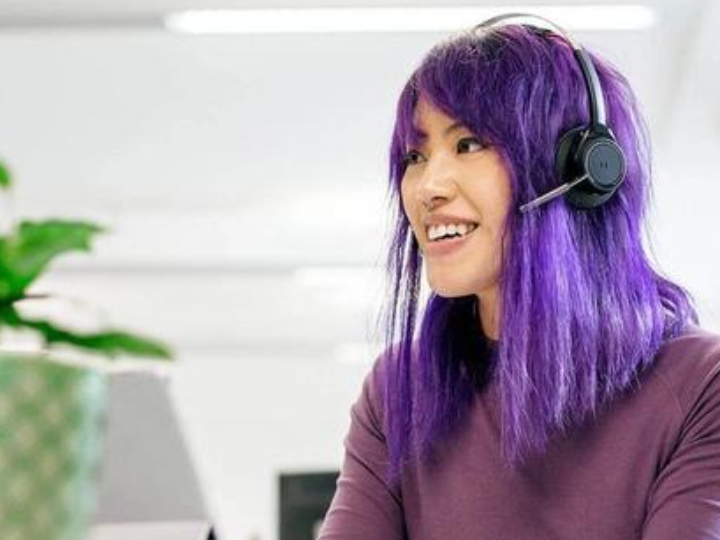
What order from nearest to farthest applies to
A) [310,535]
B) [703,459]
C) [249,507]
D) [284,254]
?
[703,459] → [310,535] → [284,254] → [249,507]

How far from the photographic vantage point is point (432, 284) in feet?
5.03

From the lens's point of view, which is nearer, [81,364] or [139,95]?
[81,364]

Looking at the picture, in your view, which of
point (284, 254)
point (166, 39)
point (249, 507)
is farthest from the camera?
point (249, 507)

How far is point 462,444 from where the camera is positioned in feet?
5.04

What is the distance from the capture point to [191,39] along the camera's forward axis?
5875mm

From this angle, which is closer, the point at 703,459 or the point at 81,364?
the point at 81,364

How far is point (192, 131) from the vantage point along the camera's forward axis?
6963 millimetres

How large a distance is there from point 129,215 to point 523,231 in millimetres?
7020

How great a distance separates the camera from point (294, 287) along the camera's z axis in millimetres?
10035

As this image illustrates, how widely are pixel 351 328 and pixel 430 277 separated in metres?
9.58

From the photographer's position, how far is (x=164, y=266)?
9252mm

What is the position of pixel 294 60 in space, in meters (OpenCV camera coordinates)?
(-0.23, -0.75, 6.09)

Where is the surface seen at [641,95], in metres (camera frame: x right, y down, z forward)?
(1.07, -0.66, 6.56)

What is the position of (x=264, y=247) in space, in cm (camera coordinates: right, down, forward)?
(-50, -12, 900)

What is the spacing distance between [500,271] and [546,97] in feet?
0.53

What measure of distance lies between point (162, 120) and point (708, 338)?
5.47m

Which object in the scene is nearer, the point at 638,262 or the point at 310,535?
the point at 638,262

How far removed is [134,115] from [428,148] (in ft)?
17.2

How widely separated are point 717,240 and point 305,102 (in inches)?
114

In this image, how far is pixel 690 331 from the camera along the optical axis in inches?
60.0

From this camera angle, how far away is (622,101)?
1596 millimetres

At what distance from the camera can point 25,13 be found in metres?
5.56
